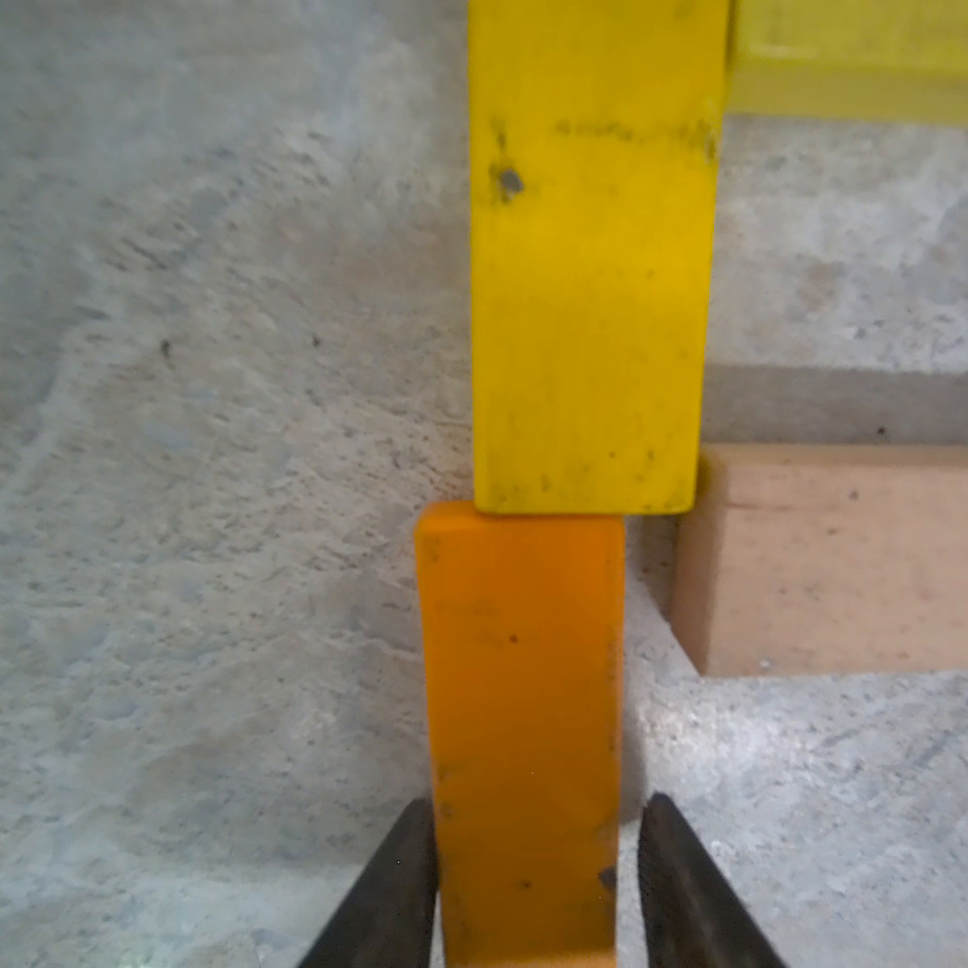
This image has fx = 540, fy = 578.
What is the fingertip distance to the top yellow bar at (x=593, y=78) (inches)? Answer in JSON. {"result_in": 4.0}
